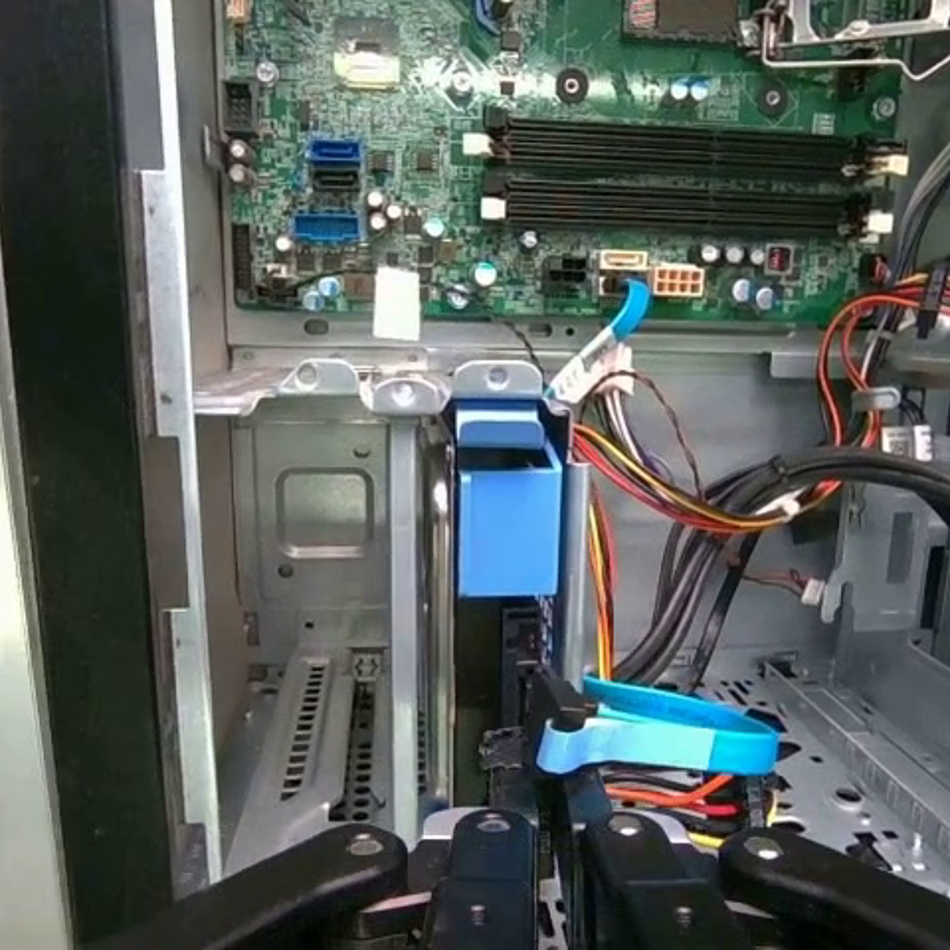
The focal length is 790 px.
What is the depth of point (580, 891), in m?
0.11
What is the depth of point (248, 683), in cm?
32.7
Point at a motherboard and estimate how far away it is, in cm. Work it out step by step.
Location: (529, 157)
Opposite edges: (222, 155), (903, 163)
Span in pixels = √((903 − 222)² + (163 − 155)²) = 681 px
Physical span ≈ 24.6 cm
Distance = focal length × physical span / span in pixels = 790 × 24.6 / 681 = 28.5 cm
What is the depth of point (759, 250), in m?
0.29
